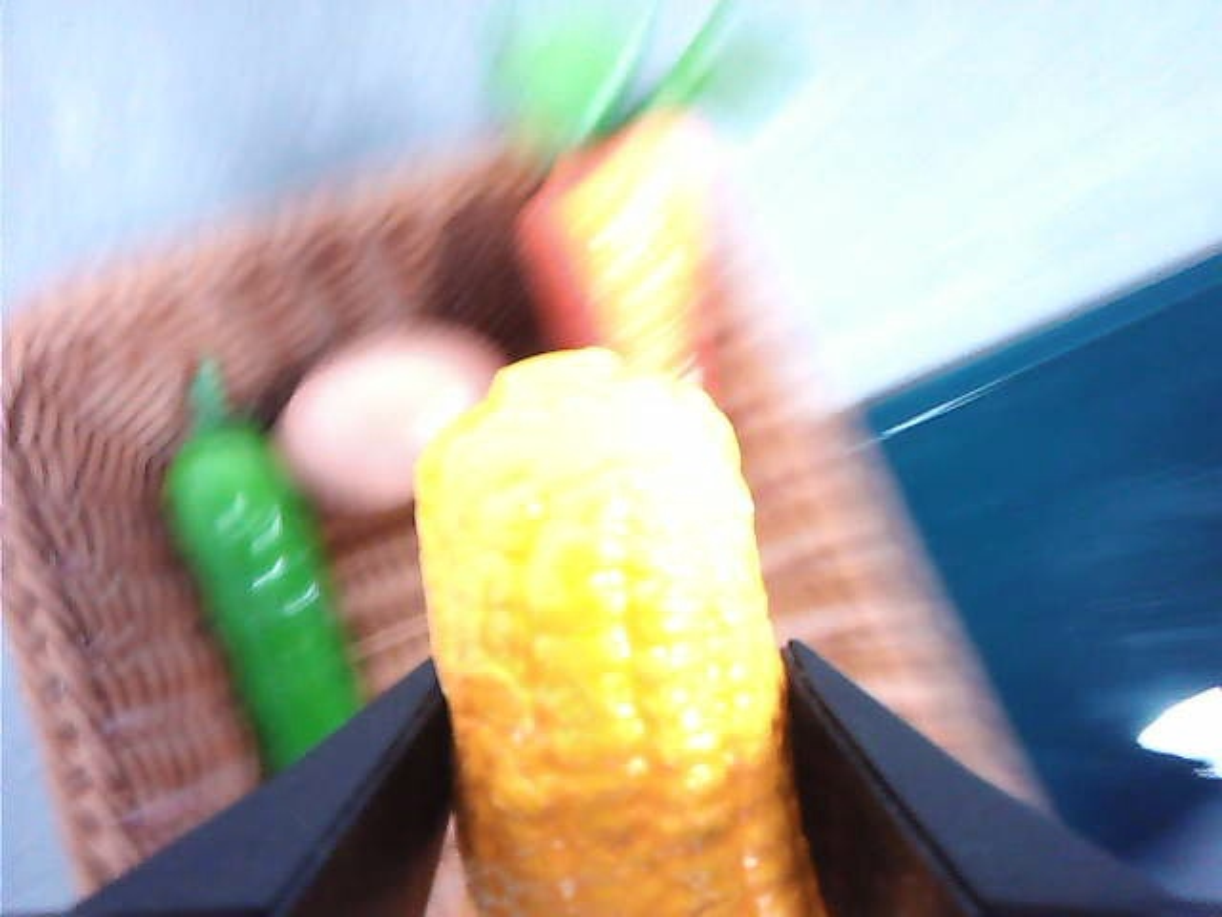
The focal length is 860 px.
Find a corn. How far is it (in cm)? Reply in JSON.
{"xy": [602, 631], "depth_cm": 9.1}
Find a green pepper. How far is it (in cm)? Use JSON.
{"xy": [258, 574], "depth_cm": 21.9}
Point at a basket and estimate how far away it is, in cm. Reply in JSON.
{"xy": [117, 574], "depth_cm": 21.3}
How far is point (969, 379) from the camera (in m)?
0.293
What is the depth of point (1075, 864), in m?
0.070
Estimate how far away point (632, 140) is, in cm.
20.5
